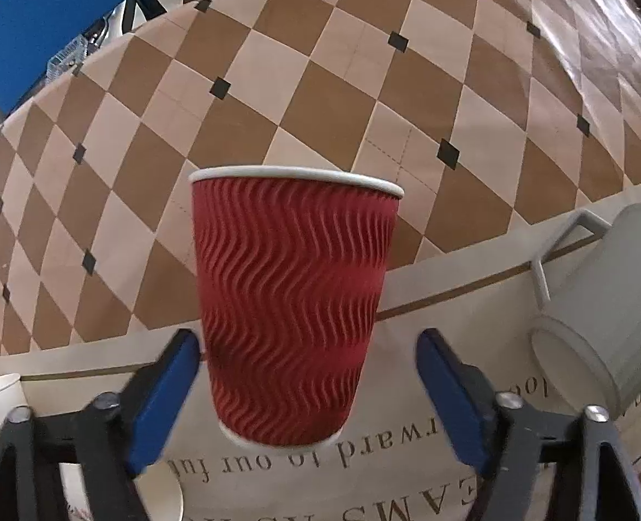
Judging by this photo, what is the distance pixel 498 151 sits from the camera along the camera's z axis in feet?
0.581

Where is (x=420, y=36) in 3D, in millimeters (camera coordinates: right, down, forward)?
(69, -148, 181)

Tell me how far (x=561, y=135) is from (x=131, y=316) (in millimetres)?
311

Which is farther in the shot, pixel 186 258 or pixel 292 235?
pixel 186 258

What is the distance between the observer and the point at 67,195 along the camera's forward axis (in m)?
0.194

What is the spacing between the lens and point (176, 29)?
0.191 metres

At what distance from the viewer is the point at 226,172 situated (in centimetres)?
9.8

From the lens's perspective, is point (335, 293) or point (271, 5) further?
point (271, 5)

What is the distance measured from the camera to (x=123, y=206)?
190mm

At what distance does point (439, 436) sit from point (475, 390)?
126 millimetres

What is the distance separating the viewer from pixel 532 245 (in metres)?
0.174

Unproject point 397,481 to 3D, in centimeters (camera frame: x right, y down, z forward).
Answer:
(5.0, 14.0, 17.5)

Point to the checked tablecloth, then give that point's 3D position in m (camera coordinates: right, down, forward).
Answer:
[358,89], at (0.024, -0.103, 0.183)

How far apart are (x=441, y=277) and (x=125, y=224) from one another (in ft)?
0.642

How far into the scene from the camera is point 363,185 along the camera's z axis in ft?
0.331

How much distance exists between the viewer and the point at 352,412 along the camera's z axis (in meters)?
0.178

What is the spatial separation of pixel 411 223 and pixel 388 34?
12.8 cm

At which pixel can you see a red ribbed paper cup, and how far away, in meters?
(293, 307), 0.103 meters
